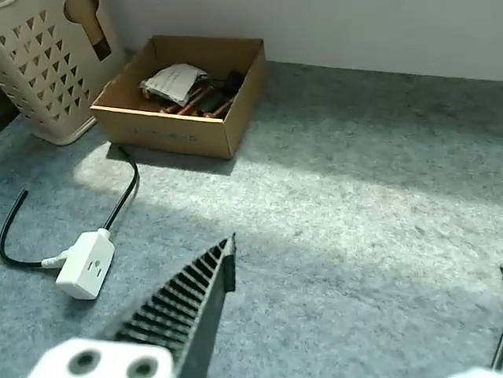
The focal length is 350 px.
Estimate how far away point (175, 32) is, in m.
0.487
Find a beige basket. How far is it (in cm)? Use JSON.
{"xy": [53, 74], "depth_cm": 37.1}
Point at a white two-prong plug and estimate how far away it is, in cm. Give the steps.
Position in the image: (86, 261)
Endpoints: (73, 245), (101, 285)
Apparent size = √((101 - 73)² + (285 - 245)²) = 49 px
Actual size ≈ 3.8 cm
Distance from the camera = focal length · actual size / apparent size = 350 · 3.8 / 49 = 27.1 cm
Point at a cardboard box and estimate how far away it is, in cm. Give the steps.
Position in the image: (130, 120)
Endpoints: (109, 83), (255, 100)
Apparent size = √((255 - 109)² + (100 - 83)²) = 147 px
Actual size ≈ 16.2 cm
Distance from the camera = focal length · actual size / apparent size = 350 · 16.2 / 147 = 38.6 cm
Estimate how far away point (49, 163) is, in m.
0.384
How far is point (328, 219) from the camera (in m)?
0.308
